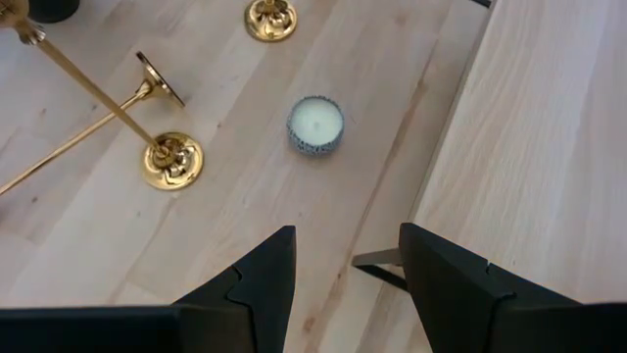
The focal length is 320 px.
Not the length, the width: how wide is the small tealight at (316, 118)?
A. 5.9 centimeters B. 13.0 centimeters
A
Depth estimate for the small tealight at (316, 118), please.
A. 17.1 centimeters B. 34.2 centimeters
B
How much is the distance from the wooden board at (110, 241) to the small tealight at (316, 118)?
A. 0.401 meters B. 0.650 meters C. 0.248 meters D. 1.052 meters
C
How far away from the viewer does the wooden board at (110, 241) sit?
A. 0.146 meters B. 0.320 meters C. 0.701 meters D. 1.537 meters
B
